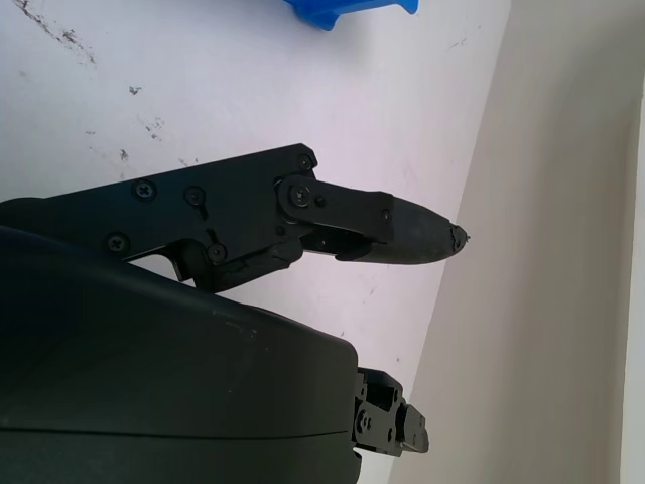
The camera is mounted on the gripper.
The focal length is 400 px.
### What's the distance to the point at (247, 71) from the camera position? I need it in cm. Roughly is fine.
24 cm

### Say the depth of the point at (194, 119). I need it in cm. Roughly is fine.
21 cm

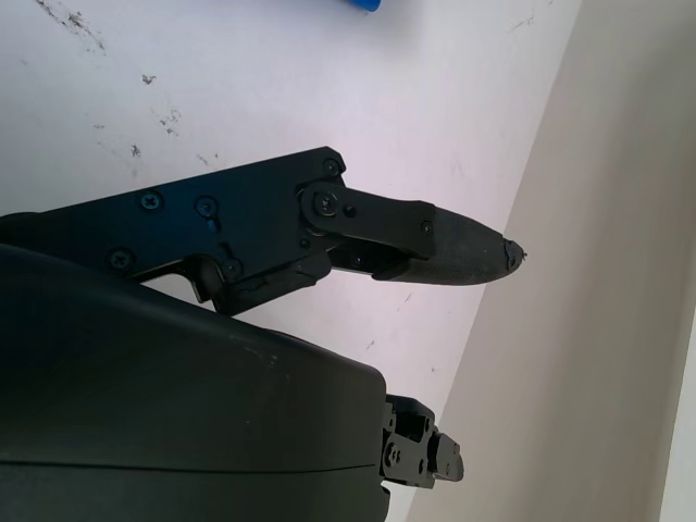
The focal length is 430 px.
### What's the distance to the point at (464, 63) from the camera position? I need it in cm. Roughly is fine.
42 cm

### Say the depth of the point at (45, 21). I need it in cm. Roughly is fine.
15 cm

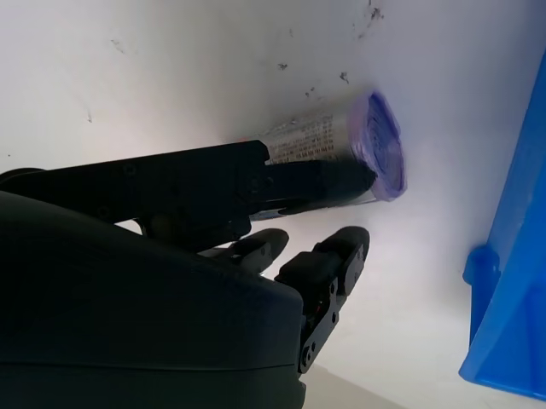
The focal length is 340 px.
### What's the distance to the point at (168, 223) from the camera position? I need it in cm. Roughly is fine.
8 cm

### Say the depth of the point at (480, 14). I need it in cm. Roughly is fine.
12 cm

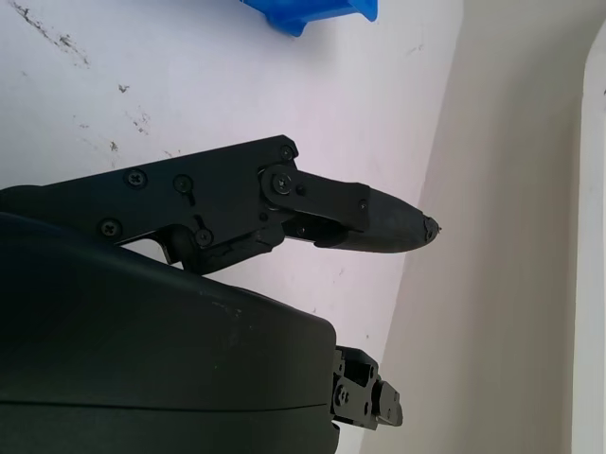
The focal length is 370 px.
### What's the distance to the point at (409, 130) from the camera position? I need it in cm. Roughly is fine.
51 cm

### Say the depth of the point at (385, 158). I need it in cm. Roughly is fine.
45 cm

